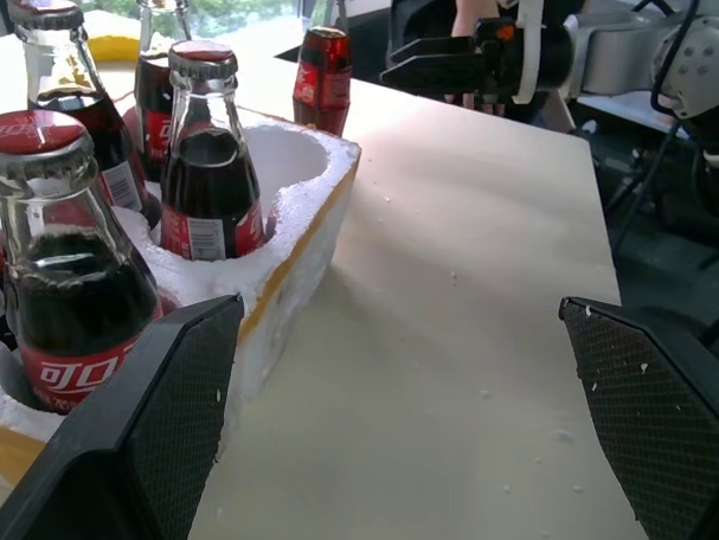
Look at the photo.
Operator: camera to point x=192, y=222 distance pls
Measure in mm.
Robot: 216 mm.
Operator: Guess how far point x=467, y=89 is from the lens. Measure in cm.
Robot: 35.3 cm.
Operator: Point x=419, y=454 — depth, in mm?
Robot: 264 mm.
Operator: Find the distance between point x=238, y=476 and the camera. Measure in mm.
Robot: 239 mm.
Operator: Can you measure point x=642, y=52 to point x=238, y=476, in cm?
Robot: 40.4 cm.
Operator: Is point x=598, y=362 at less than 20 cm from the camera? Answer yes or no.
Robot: Yes.
